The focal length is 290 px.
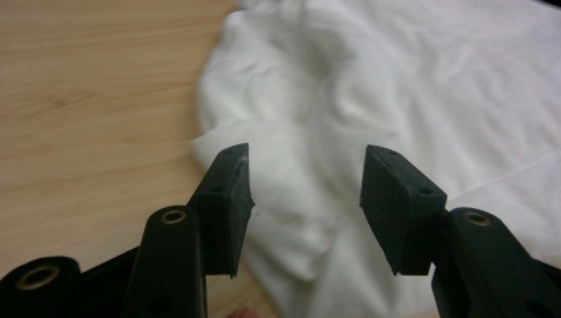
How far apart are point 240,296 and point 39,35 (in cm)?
27.4

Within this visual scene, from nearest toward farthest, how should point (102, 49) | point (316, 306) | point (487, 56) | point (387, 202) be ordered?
point (387, 202) → point (316, 306) → point (102, 49) → point (487, 56)

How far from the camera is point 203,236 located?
75 millimetres

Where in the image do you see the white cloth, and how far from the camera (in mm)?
(311, 100), 244 mm

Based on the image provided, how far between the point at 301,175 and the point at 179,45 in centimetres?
17.5

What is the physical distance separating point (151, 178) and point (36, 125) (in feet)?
0.289

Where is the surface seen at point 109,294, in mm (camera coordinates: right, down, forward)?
(-38, 30, 63)

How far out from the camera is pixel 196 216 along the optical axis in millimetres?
70

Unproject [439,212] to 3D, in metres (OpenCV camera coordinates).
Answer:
(0.041, 0.014, 0.073)

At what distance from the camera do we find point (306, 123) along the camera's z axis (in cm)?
22.7

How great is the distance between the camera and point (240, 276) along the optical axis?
15.2 centimetres

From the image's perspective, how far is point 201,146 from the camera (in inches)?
7.46

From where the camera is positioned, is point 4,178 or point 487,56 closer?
point 4,178

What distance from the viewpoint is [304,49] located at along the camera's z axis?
271mm

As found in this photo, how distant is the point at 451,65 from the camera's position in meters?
0.307

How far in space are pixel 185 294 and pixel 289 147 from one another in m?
0.160

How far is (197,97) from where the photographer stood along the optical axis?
218 millimetres

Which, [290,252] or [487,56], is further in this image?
[487,56]
